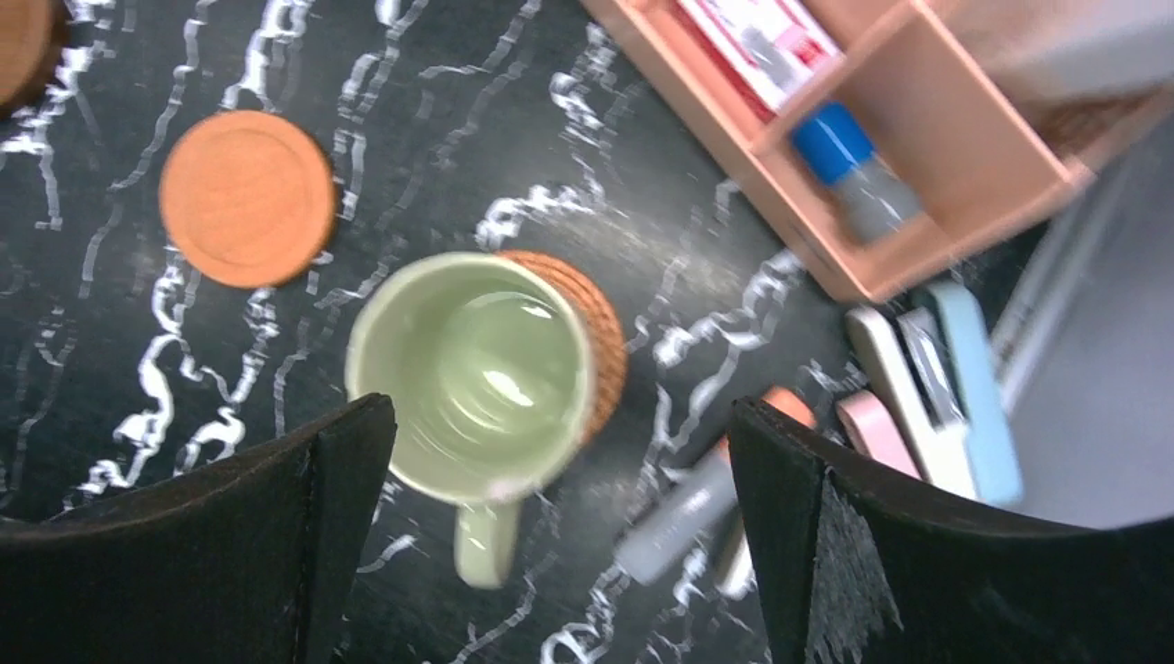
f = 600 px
What is the Euclidean distance between the pale green cup seen at (471, 346) and the smooth coaster seen at (247, 186)? Measure in metres. Number only.
Answer:
0.143
Need depth of the smooth coaster seen at (247, 186) from the camera. Measure in metres. Number only.
Answer:
0.303
Could you tell me the width of the smooth coaster seen at (247, 186)? Measure in metres. Number only.
Answer:
0.092
What is the depth value of the peach desk organizer seen at (996, 169)? Measure in metres. Number only.
Answer:
0.222
